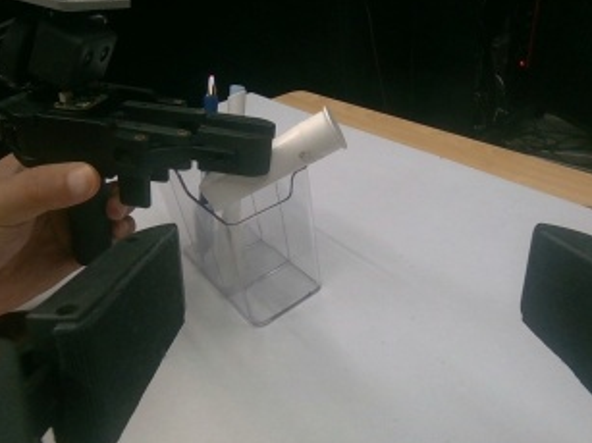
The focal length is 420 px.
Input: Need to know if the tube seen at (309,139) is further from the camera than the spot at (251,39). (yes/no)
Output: no
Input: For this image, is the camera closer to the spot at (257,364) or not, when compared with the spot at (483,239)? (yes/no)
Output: yes
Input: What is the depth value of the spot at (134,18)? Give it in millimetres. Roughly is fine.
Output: 974
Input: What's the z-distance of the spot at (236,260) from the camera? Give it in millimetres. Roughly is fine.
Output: 254
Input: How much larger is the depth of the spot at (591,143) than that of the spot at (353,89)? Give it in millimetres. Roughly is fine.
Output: 260
